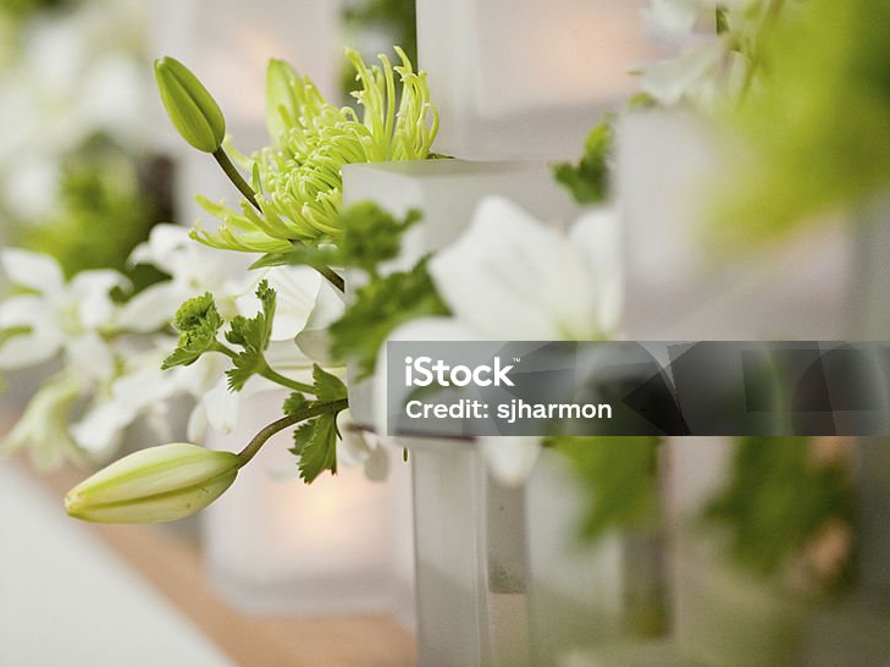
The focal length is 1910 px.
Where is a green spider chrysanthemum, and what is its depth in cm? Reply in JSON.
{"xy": [321, 155], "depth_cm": 95.8}
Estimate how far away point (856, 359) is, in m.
0.824
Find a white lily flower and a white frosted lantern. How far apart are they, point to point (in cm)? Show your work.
White lily flower: at (523, 296), depth ~ 81.8 cm
White frosted lantern: at (542, 6), depth ~ 91.6 cm
Difference in the image plane ~ 13.8 cm
Depth difference = 91.6 - 81.8 = 9.8 cm
Straight-line distance = sqrt(difference in the image plane**2 + depth difference**2) = sqrt(13.8**2 + 9.8**2) = 16.9 cm
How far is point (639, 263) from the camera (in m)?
0.790
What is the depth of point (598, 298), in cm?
81.8
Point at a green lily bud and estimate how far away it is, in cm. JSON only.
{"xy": [154, 485], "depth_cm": 90.7}
